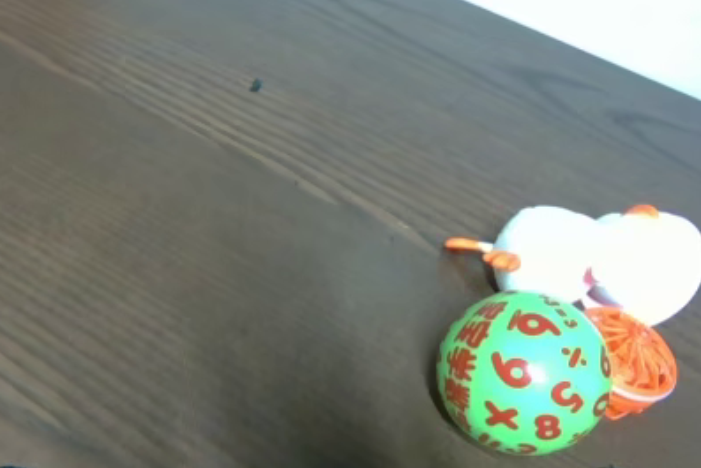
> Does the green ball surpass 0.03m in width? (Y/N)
Y
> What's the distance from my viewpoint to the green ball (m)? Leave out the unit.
0.204
